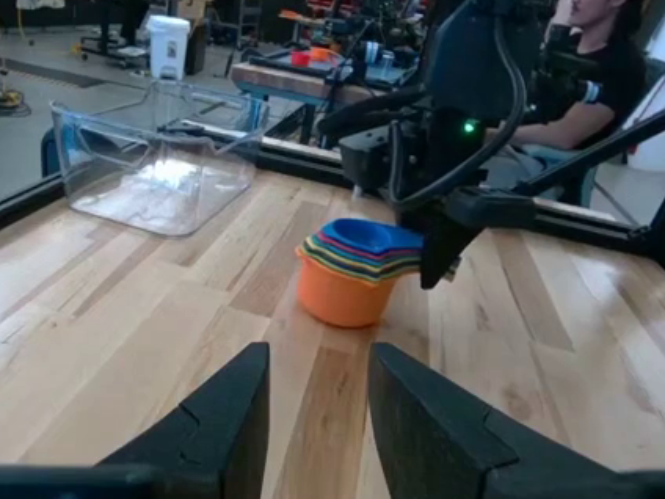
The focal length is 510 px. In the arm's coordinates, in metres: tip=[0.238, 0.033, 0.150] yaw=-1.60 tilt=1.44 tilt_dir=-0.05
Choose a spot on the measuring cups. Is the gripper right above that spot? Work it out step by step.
Measuring cups: pixel (353, 267)
Spot straight below the gripper: below the image
Gap right in the image ≈ 0.058 m
Gap up in the image ≈ 0.260 m
Image right, in the arm's axes = (cos(yaw), sin(yaw)) = (cos(-1.60), sin(-1.60)) = (-0.029, -1.000)
Image up, in the arm's axes = (-sin(yaw), cos(yaw)) = (1.000, -0.029)
Move = gap right · image right + gap up · image up = 0.058 · (-0.029, -1.000) + 0.260 · (1.000, -0.029) = (0.258, -0.066) m
Goal = tip + move = (0.238, 0.033) + (0.258, -0.066) = (0.496, -0.033) m
Distance to move = √(0.258² + (-0.066)²) = 0.266 m
Lined up (within 0.02 m)? 0.266 ≥ 0.02, so no
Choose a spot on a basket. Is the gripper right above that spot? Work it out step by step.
Basket: pixel (159, 157)
Spot straight below the gripper: below the image
Gap right in the image ≈ -0.120 m
Gap up in the image ≈ 0.401 m
Image right, in the arm's axes = (cos(yaw), sin(yaw)) = (cos(-1.60), sin(-1.60)) = (-0.029, -1.000)
Image up, in the arm's axes = (-sin(yaw), cos(yaw)) = (1.000, -0.029)
Move = gap right · image right + gap up · image up = -0.120 · (-0.029, -1.000) + 0.401 · (1.000, -0.029) = (0.404, 0.108) m
Goal = tip + move = (0.238, 0.033) + (0.404, 0.108) = (0.642, 0.141) m
Distance to move = √(0.404² + 0.108²) = 0.418 m
Lined up (within 0.02 m)? 0.418 ≥ 0.02, so no
